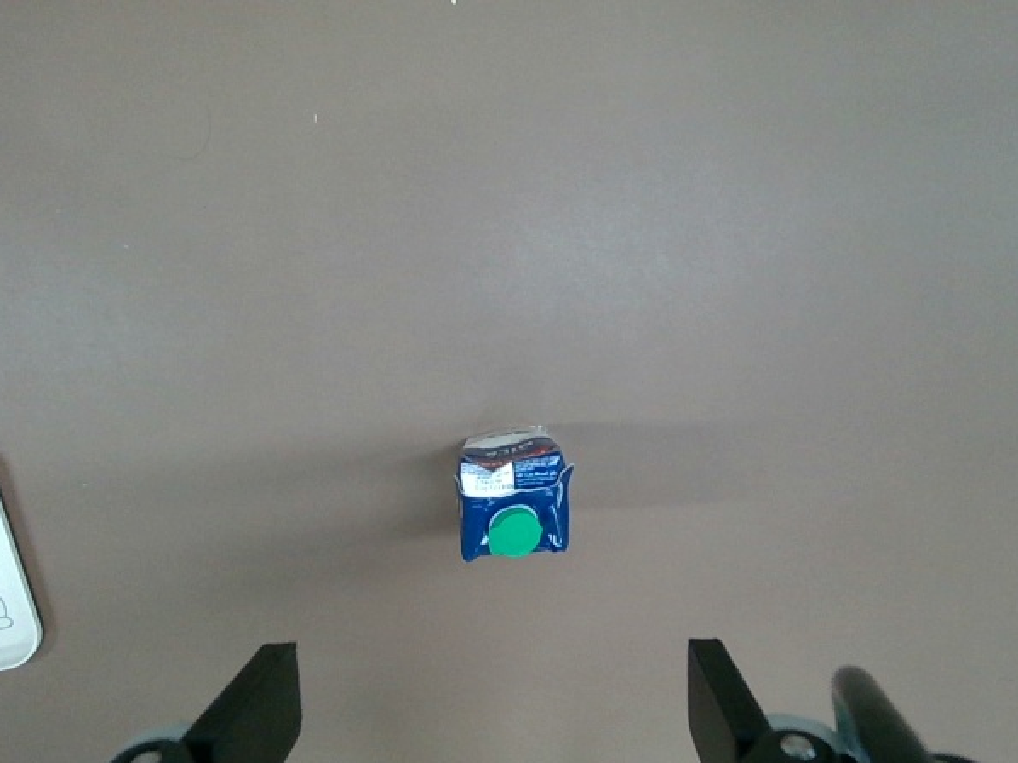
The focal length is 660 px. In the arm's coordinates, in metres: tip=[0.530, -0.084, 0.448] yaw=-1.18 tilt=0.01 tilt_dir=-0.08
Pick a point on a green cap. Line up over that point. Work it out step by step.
Green cap: pixel (516, 528)
Where the gripper would land: (514, 463)
Offset right in the picture ≈ 0.001 m
Offset up in the picture ≈ -0.040 m
Picture right, in the arm's axes = (cos(yaw), sin(yaw)) = (cos(-1.18), sin(-1.18)) = (0.381, -0.925)
Picture up, in the arm's axes = (-sin(yaw), cos(yaw)) = (0.925, 0.381)
Move = offset right * picture right + offset up * picture up = 0.001 * (0.381, -0.925) + (-0.040) * (0.925, 0.381) = (-0.037, -0.016) m
New position = tip + move = (0.530, -0.084) + (-0.037, -0.016) = (0.493, -0.100) m
Length of the move = sqrt((-0.037)^2 + (-0.016)^2) = 0.040 m
Already lined up (within 0.02 m)? 0.040 >= 0.02, so no
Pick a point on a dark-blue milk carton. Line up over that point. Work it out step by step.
Dark-blue milk carton: pixel (511, 472)
Where the gripper would land: (514, 463)
Offset right in the picture ≈ -0.002 m
Offset up in the picture ≈ -0.005 m
Picture right, in the arm's axes = (cos(yaw), sin(yaw)) = (cos(-1.18), sin(-1.18)) = (0.381, -0.925)
Picture up, in the arm's axes = (-sin(yaw), cos(yaw)) = (0.925, 0.381)
Move = offset right * picture right + offset up * picture up = -0.002 * (0.381, -0.925) + (-0.005) * (0.925, 0.381) = (-0.005, 0.000) m
New position = tip + move = (0.530, -0.084) + (-0.005, 0.000) = (0.525, -0.084) m
Length of the move = sqrt((-0.005)^2 + 0.000^2) = 0.005 m
Already lined up (within 0.02 m)? 0.005 < 0.02, so yes
